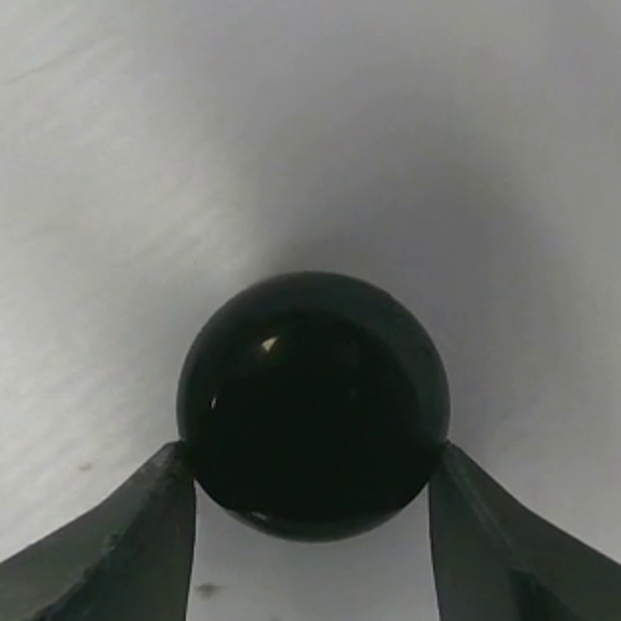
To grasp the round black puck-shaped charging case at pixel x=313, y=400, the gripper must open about 5 centimeters.
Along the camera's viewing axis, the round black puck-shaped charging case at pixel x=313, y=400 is 13 centimeters out.
